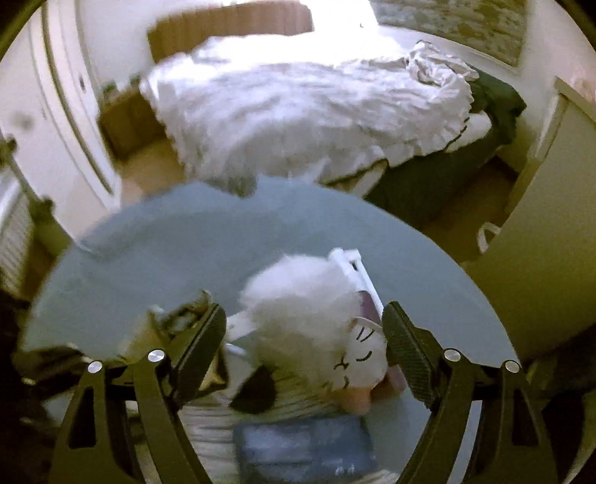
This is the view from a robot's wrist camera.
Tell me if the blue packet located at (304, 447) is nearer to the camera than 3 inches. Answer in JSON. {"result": false}
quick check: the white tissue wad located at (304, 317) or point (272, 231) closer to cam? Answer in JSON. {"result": "white tissue wad located at (304, 317)"}
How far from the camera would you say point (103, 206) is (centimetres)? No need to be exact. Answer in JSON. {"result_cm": 99}
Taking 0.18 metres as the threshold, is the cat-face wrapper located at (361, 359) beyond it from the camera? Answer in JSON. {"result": false}
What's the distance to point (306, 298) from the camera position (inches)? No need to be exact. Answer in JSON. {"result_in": 5}
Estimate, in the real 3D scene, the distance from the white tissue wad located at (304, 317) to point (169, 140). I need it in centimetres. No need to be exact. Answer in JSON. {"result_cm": 189}
